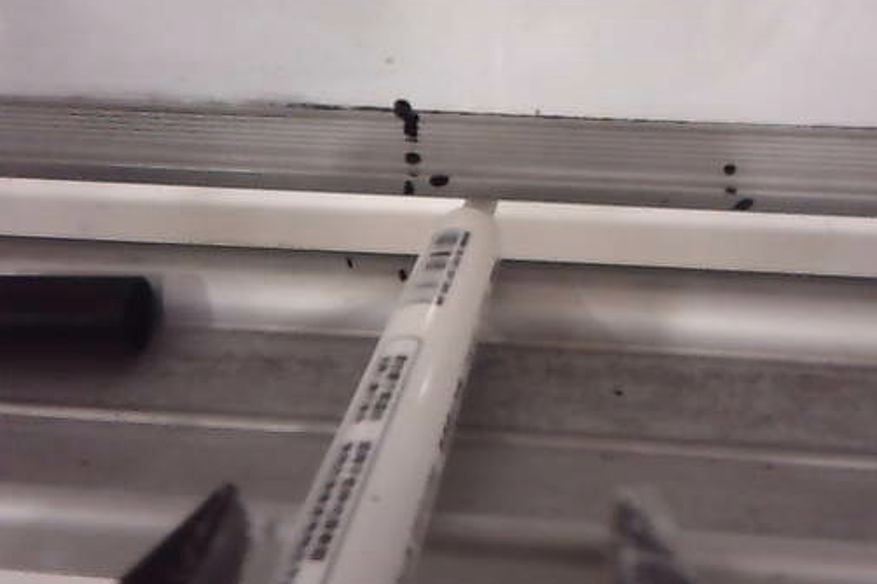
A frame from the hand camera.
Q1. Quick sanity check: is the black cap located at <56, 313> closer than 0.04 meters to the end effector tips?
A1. No.

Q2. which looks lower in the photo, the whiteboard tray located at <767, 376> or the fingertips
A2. The fingertips.

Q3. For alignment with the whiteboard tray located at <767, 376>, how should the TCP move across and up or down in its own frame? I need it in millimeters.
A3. Right: 57 millimeters and down: 22 millimeters.

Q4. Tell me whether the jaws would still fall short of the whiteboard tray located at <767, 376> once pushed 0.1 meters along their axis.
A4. No.

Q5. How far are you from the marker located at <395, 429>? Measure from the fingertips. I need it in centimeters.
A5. 1.1 centimeters.

